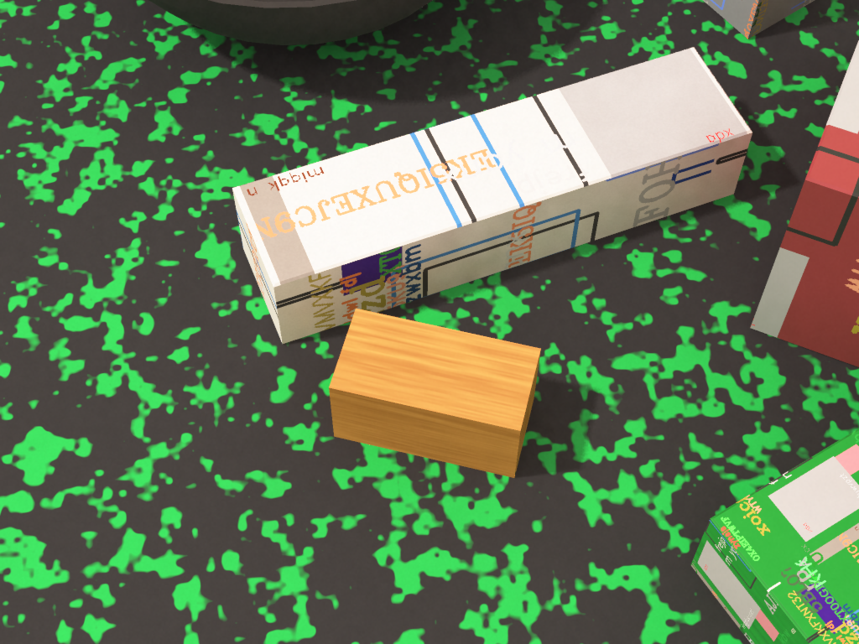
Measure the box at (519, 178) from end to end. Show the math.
Physical span ≈ 18.2 cm
Endpoints: (250, 268), (734, 107)
Span in the image = √((734 − 250)² + (268 − 107)²) = 510 px
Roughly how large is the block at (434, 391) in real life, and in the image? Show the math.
Physical span ≈ 6.3 cm
Endpoints: (335, 369), (529, 413)
Span in the image = √((529 − 335)² + (413 − 369)²) = 199 px
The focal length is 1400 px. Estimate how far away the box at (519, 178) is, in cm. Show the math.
Depth = focal length × physical span / span in the image = 1400 × 18.2 / 510 = 50.0 cm
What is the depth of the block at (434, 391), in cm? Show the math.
Depth = focal length × physical span / span in the image = 1400 × 6.3 / 199 = 44.3 cm
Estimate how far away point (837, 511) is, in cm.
41.7
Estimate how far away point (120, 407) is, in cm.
47.6
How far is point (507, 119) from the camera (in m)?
0.498
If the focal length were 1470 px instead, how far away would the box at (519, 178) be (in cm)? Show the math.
Depth = focal length × physical span / span in the image = 1470 × 18.2 / 510 = 52.5 cm
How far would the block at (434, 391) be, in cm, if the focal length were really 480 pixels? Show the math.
Depth = focal length × physical span / span in the image = 480 × 6.3 / 199 = 15.2 cm
